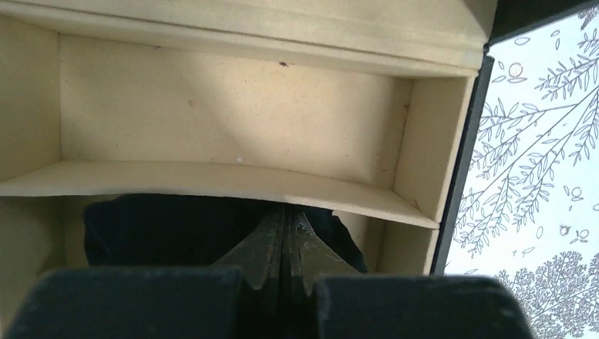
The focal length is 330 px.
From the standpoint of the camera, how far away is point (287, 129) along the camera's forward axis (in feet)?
0.52

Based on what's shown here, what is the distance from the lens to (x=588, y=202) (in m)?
0.20

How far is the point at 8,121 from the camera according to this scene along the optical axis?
11.0cm

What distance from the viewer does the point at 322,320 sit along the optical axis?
3.1cm

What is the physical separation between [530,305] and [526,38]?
0.519ft

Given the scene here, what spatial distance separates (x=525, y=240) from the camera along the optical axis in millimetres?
195

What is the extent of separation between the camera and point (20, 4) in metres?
0.10

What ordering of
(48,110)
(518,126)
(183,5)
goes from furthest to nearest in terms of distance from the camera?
1. (518,126)
2. (48,110)
3. (183,5)

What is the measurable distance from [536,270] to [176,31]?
232 millimetres

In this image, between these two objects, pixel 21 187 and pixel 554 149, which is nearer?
pixel 21 187

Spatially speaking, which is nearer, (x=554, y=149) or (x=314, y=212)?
(x=314, y=212)

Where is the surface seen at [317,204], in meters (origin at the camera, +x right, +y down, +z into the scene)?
(0.007, 0.014, 0.129)

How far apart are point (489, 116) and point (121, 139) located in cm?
18.3

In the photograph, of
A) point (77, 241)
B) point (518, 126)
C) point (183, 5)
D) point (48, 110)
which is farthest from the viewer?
point (518, 126)

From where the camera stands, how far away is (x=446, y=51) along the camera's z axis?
0.383 feet

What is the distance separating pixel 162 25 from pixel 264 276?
84 mm

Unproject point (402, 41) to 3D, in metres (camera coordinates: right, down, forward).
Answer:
(0.035, -0.044, 0.115)

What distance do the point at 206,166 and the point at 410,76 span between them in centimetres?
9.9

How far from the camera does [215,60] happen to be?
0.481 feet

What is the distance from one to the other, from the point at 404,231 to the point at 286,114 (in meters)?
0.08

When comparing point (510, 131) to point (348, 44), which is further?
point (510, 131)

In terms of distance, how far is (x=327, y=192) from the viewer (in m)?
0.14

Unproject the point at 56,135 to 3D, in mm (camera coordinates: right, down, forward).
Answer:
(-104, -15, 139)
